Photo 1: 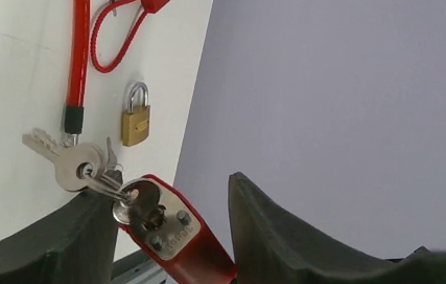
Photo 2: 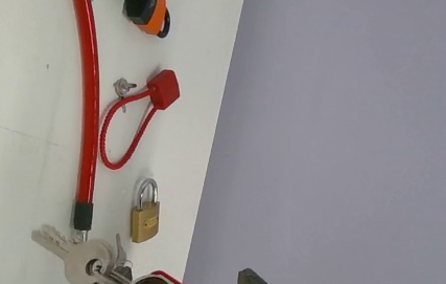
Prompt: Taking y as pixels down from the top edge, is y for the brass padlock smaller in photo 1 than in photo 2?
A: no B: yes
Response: B: yes

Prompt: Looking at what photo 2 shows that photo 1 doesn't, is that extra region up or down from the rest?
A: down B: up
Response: B: up

